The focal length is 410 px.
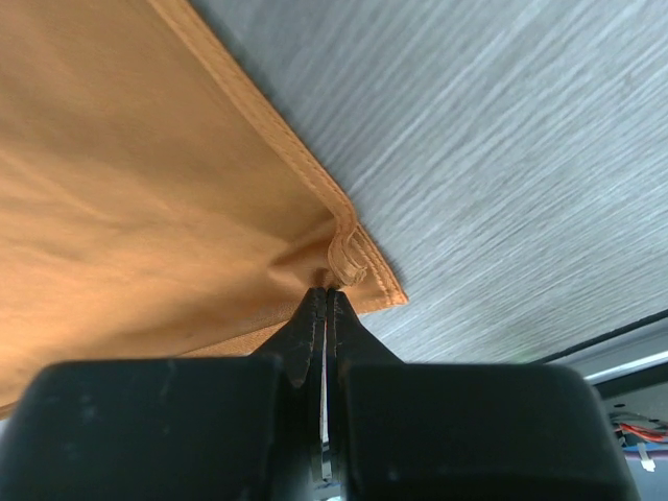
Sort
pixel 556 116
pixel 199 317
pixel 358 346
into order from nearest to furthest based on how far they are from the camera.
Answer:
pixel 358 346 < pixel 556 116 < pixel 199 317

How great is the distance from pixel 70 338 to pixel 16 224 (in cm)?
8.8

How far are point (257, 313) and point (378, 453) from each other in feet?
0.52

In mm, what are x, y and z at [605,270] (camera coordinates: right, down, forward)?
(108, 8, 162)

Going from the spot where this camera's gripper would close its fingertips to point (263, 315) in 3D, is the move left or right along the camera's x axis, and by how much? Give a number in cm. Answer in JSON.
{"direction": "left", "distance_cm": 3.0}

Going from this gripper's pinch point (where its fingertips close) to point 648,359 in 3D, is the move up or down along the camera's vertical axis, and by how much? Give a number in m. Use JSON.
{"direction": "down", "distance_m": 0.042}

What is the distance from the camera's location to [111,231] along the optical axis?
0.15 meters

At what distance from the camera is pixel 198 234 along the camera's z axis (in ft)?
0.48

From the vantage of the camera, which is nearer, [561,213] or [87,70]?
[87,70]

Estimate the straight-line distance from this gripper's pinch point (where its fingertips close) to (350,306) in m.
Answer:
0.03

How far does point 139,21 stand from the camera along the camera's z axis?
0.10 m

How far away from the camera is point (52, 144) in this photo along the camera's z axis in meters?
0.12

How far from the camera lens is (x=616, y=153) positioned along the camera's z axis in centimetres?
12.0

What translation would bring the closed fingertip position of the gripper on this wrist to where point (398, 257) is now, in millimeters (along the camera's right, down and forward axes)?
(27, -15, 12)

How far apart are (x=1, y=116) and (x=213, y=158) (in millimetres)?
59

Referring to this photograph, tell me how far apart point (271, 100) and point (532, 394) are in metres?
0.10

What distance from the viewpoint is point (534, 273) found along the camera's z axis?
0.17 m

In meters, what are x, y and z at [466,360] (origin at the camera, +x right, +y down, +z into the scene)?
(0.073, 0.062, 0.228)

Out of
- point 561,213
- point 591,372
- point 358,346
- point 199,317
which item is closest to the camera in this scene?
point 358,346

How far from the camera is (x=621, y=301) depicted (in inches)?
6.96

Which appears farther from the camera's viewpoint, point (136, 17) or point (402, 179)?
point (402, 179)

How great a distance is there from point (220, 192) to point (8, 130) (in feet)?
0.20

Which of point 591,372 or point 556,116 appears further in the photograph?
point 591,372

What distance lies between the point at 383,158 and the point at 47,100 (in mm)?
96

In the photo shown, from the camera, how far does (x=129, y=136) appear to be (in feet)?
0.39

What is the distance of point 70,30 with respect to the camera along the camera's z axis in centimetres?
9.7

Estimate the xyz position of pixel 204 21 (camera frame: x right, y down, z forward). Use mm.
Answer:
(-32, -55, 97)
